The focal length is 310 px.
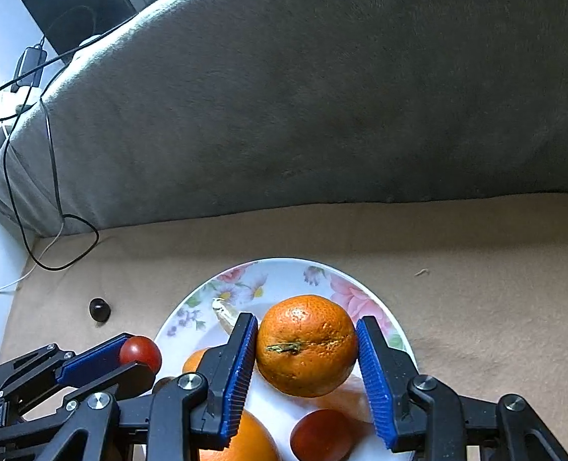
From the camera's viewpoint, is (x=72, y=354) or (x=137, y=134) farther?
(x=137, y=134)

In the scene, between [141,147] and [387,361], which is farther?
[141,147]

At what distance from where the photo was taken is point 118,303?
28.3cm

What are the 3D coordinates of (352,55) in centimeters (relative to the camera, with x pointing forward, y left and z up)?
(13.7, -3.3, 9.0)

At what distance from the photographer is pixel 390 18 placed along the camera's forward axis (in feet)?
0.38

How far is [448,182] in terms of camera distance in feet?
0.63

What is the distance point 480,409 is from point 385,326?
0.08 metres

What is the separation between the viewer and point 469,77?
0.412 feet

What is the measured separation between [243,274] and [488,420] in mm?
168

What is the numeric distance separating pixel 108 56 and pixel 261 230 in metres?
0.18

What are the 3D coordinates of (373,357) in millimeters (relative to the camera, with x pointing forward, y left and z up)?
(91, -28, -41)

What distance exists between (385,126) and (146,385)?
7.82 inches

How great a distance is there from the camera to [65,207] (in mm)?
354

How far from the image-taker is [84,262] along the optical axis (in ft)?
1.17

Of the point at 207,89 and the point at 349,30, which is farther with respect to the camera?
the point at 207,89

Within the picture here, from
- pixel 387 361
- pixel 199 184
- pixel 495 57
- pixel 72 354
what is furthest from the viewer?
pixel 199 184

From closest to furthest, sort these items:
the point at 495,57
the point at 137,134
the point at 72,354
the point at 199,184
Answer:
the point at 495,57 < the point at 72,354 < the point at 137,134 < the point at 199,184

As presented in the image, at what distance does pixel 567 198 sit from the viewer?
0.514ft

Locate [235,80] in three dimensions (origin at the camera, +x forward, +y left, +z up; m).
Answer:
(0.166, 0.029, 0.088)

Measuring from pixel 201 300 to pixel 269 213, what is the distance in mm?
98

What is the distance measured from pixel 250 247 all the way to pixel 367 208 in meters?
0.10

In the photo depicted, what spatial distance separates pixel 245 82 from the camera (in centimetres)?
16.6

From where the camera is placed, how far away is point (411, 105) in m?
0.15
